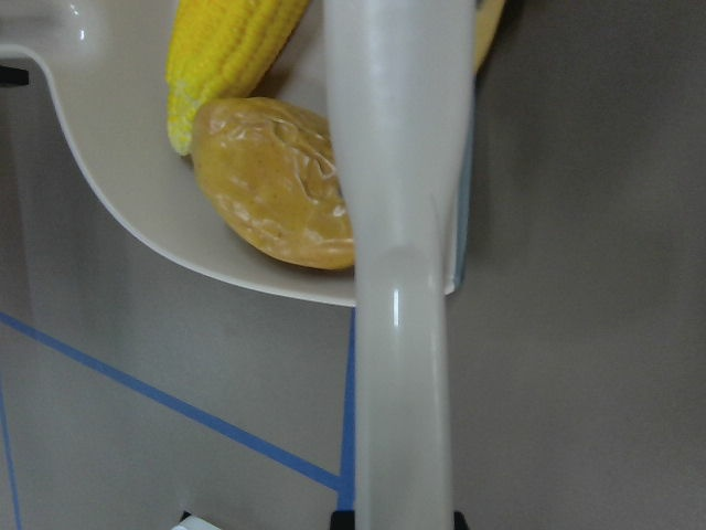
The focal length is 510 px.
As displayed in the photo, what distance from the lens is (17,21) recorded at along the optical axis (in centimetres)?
23.3

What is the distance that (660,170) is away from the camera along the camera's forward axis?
0.17m

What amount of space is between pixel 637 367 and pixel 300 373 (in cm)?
16.6

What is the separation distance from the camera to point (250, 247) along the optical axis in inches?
9.05

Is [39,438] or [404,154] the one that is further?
[39,438]

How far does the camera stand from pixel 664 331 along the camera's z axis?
7.29 inches

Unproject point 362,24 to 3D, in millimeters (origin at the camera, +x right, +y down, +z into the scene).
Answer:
(2, -62, 132)

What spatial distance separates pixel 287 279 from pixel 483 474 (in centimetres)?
12.8

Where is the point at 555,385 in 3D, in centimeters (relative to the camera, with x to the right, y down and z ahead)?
(8.3, 5.0, 21.0)

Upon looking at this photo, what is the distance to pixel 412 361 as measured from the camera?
12.2 cm

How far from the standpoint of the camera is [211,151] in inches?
8.01

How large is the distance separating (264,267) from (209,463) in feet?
0.63

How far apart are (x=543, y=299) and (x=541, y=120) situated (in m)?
0.07

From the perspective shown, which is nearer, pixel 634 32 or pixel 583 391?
pixel 634 32

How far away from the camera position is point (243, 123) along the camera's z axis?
199 millimetres

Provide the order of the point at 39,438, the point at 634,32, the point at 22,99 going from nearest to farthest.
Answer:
the point at 634,32
the point at 22,99
the point at 39,438

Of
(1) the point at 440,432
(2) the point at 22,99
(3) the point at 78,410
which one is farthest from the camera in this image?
(3) the point at 78,410

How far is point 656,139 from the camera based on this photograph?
174mm

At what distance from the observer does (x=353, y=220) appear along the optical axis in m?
0.14

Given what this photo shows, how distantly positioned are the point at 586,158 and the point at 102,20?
227 millimetres

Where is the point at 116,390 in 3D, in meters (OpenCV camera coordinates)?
(-0.180, 0.096, 0.385)

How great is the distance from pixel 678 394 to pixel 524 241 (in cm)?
7.9

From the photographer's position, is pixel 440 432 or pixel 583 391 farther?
pixel 583 391
